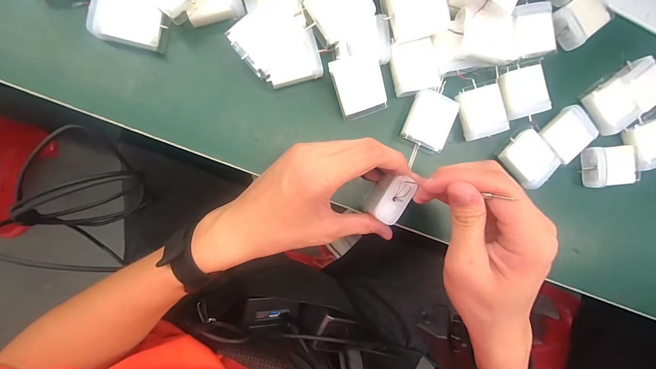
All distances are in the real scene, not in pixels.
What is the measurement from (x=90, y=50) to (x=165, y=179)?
16.8 cm

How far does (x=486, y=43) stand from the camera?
0.862 feet

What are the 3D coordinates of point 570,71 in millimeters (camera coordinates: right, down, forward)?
(260, -121, 311)

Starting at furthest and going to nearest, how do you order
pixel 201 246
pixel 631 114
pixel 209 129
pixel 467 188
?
pixel 631 114, pixel 209 129, pixel 201 246, pixel 467 188

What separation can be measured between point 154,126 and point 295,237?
158 mm

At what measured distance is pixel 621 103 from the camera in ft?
0.991

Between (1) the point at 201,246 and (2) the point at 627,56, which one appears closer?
(1) the point at 201,246

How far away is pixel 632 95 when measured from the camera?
303 mm

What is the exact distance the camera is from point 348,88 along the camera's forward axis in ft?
0.829

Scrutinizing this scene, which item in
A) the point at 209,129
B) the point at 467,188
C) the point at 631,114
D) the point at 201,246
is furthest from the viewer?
the point at 631,114

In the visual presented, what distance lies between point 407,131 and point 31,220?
1.312 feet

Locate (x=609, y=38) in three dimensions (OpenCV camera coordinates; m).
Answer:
(0.300, -0.155, 0.310)

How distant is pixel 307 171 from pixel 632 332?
71.6 cm

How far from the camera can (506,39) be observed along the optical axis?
27.2 centimetres

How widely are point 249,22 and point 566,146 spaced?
12.66 inches

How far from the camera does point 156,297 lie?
0.245 meters

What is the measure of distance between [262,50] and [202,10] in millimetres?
60

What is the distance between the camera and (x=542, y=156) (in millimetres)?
289

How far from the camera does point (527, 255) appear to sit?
17.6cm

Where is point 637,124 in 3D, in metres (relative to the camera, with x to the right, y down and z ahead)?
(0.330, -0.064, 0.310)

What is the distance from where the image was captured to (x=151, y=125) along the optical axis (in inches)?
9.92

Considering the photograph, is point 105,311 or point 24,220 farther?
point 24,220

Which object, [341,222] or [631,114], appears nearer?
[341,222]
